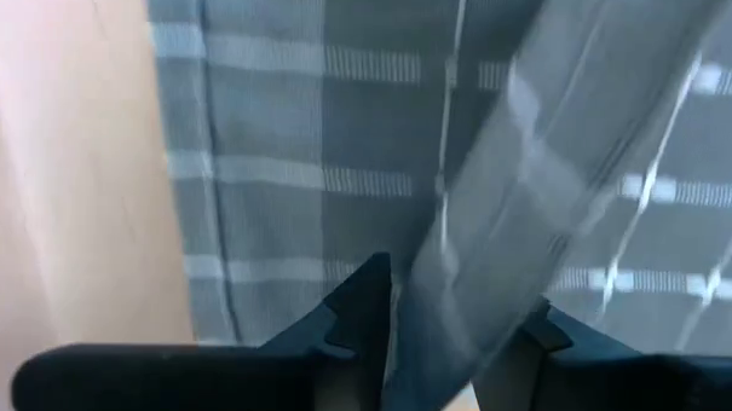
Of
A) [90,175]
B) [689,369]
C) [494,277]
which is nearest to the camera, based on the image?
[689,369]

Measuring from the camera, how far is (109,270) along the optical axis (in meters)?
0.118

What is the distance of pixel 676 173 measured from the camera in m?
0.110

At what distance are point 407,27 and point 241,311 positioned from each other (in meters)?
0.095

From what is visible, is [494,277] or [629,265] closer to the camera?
[494,277]

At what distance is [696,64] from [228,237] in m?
0.136

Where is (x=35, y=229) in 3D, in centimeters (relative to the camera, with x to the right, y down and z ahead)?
(-9.4, 0.7, 11.3)

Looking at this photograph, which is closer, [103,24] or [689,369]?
[689,369]

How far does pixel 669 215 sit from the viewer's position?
0.375 ft

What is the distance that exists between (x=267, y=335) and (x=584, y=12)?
0.126m

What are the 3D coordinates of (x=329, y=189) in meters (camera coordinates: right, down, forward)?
(-0.010, -0.005, 0.110)

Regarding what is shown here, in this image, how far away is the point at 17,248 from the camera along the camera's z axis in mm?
115

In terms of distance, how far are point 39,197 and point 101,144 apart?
2.5 cm

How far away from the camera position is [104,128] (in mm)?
104

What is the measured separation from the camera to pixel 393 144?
0.106m

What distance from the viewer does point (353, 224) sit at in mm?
113

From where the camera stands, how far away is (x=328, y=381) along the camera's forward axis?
43mm

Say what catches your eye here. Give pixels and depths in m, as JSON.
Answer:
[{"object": "towel", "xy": [437, 301], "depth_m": 0.100}]
